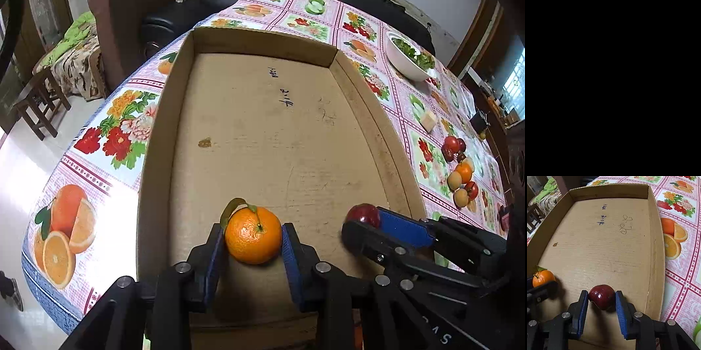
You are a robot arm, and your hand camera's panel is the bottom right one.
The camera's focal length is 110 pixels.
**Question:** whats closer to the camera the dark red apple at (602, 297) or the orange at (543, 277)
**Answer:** dark red apple

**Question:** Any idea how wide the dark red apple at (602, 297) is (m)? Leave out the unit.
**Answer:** 0.029

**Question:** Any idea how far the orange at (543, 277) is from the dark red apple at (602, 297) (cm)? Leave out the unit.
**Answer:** 8.3

